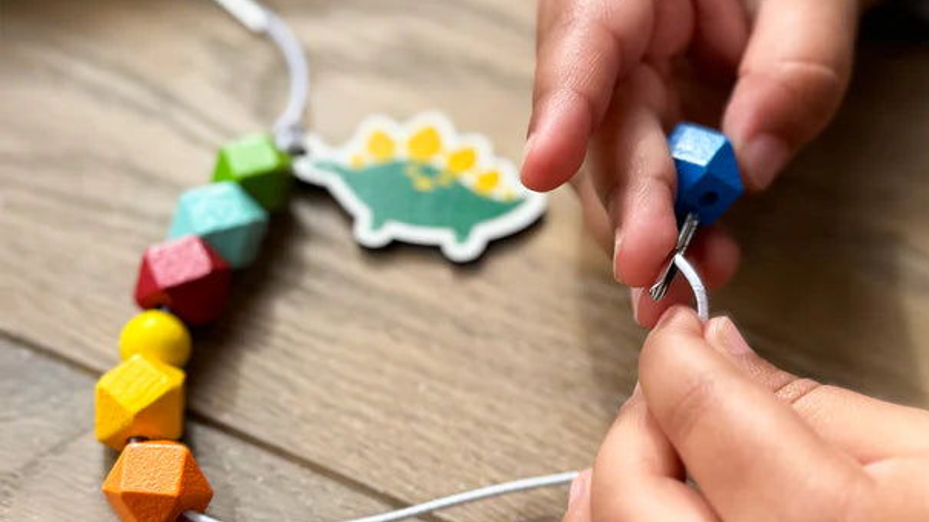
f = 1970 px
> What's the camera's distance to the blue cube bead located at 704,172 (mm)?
approx. 296 mm
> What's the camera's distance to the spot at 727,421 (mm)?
approx. 261 mm
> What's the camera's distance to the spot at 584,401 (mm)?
approx. 315 mm
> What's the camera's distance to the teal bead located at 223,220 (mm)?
approx. 322 mm
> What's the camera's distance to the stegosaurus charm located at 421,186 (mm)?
approx. 340 mm
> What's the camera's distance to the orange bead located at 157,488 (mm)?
approx. 290 mm
